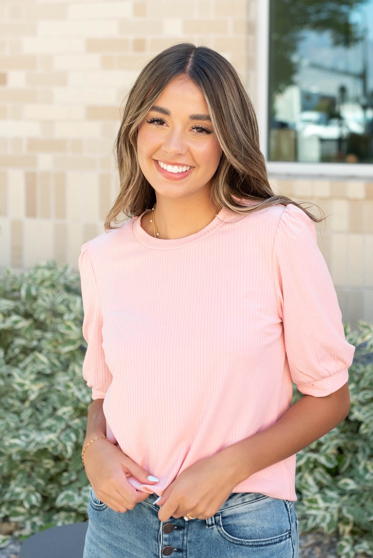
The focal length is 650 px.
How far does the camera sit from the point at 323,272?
1.39m

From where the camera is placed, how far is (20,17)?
4062 millimetres

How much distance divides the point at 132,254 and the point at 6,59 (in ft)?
9.87

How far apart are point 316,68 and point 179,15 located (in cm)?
86

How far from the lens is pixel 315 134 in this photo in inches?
155

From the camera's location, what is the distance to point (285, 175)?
12.6 ft

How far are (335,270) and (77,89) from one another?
1.90 metres

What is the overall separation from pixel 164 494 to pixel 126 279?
509 millimetres

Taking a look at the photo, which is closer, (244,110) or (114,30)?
(244,110)

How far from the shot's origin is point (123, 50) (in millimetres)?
3900

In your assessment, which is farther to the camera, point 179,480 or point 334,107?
point 334,107

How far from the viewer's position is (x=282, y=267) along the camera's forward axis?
139 centimetres

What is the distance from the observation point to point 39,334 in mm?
3516

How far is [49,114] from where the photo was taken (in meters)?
4.08

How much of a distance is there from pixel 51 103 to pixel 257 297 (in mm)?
3051

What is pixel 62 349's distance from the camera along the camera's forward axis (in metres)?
3.32

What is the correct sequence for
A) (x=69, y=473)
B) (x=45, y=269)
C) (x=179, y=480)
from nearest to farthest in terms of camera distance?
(x=179, y=480) < (x=69, y=473) < (x=45, y=269)

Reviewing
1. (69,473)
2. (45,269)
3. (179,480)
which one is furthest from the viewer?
(45,269)

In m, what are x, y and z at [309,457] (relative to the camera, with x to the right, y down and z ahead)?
(0.53, 0.78, 2.84)

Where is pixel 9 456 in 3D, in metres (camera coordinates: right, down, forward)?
(-0.84, 0.84, 3.09)

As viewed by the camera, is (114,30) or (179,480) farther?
(114,30)

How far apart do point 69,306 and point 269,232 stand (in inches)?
85.4

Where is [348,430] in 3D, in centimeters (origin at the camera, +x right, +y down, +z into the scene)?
(75, 70, 303)
